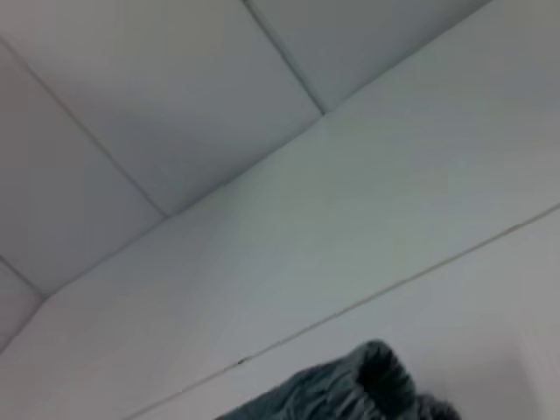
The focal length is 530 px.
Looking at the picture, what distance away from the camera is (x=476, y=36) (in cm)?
73.6

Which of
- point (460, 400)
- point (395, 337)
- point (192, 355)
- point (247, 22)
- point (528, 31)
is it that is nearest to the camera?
point (460, 400)

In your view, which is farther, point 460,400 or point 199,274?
point 199,274

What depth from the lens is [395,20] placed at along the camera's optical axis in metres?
0.776

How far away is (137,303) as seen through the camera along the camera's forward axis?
789 millimetres

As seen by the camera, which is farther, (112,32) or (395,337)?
(112,32)

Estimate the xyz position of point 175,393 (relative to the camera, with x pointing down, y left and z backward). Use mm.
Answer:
(172, 103, -502)

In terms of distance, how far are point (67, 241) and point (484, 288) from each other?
885 mm

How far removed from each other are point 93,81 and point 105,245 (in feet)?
1.084

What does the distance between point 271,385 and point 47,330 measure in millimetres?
725

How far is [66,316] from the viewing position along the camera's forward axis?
3.229 ft

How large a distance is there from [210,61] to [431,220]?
498 mm

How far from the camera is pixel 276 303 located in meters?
0.511

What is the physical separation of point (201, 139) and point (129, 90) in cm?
13.6

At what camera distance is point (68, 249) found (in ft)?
3.446

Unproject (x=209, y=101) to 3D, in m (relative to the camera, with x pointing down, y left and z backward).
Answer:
(-0.175, 0.122, -0.853)

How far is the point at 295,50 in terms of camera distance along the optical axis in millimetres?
803

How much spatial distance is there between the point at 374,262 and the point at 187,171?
1.793ft

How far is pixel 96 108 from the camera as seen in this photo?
88.0 centimetres

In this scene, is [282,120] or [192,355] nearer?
[192,355]

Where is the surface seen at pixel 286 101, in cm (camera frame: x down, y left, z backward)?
(-17.3, -0.2, -84.2)

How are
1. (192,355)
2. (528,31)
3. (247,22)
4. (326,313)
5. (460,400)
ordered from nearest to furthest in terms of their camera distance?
(460,400) < (326,313) < (192,355) < (528,31) < (247,22)

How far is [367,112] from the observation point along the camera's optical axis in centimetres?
77.9
